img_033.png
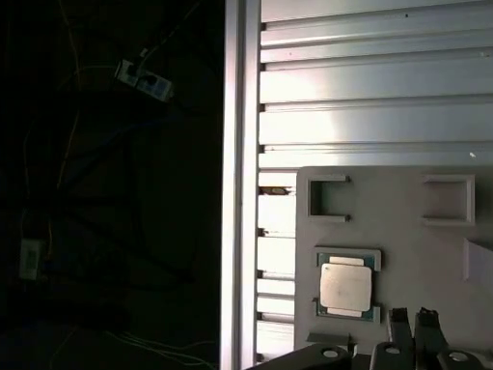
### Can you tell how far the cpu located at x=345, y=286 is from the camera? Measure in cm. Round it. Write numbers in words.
Thirty-two centimetres

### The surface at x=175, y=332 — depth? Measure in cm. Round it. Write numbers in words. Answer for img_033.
One hundred twenty-six centimetres

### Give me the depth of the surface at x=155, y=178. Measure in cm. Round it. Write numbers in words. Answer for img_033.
One hundred thirty centimetres

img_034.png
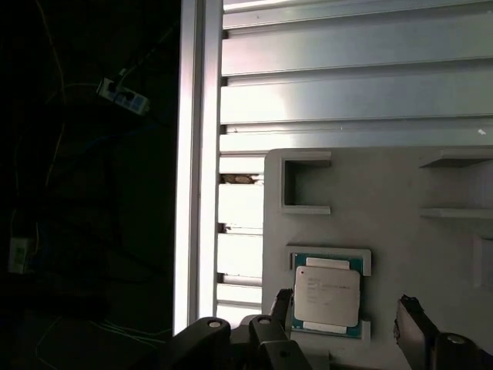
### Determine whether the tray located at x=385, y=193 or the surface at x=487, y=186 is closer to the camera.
The surface at x=487, y=186

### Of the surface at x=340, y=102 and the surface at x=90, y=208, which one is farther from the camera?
The surface at x=90, y=208

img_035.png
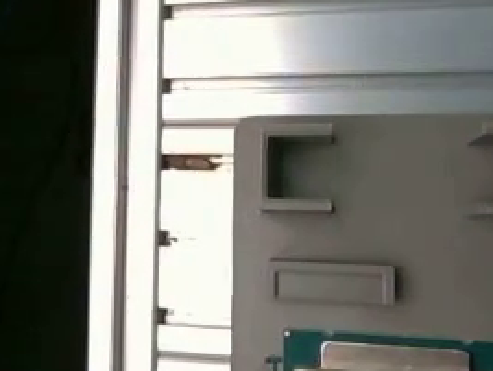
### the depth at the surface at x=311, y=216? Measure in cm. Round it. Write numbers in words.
Thirty-six centimetres

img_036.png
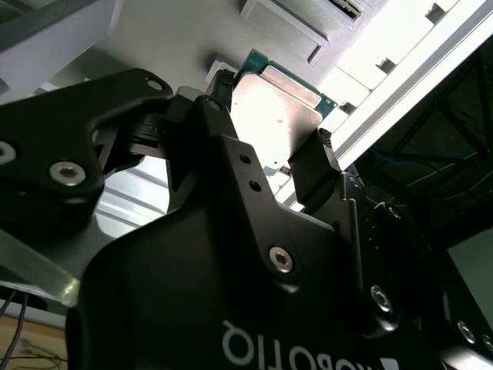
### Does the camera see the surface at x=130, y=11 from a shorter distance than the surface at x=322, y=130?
Nope

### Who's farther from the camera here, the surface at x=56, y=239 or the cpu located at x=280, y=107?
The cpu located at x=280, y=107

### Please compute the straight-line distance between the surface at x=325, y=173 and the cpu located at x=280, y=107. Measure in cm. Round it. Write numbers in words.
Four centimetres

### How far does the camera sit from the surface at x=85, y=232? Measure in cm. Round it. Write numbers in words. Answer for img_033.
One hundred thirty-eight centimetres

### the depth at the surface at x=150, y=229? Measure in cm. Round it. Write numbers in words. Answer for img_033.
One hundred thirty centimetres

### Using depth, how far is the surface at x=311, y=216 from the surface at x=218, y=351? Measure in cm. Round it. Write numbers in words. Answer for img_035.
Eight centimetres

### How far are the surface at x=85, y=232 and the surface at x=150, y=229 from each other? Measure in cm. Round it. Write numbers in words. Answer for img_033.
Twenty-seven centimetres

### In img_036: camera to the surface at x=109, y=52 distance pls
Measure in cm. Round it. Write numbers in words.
Twenty-one centimetres

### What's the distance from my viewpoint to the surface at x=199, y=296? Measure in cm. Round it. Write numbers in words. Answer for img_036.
Six centimetres

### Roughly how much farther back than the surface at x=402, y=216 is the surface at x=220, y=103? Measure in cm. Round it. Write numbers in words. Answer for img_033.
Ninety-one centimetres

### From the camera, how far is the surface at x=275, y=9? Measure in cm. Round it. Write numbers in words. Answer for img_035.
Thirty-eight centimetres

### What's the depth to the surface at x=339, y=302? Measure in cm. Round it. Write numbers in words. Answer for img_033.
Thirty-two centimetres

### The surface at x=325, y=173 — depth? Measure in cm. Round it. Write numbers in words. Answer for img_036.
Fourteen centimetres

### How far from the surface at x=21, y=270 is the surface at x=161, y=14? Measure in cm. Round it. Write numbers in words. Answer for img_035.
Eighty-six centimetres

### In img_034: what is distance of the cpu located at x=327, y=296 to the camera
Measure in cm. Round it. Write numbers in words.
Twenty centimetres

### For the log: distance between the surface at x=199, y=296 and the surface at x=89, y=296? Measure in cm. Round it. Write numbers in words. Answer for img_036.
Two centimetres

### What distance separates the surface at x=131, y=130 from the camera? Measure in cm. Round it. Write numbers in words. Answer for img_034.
One hundred fifteen centimetres

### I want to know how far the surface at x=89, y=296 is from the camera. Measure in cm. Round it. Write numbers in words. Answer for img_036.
Five centimetres

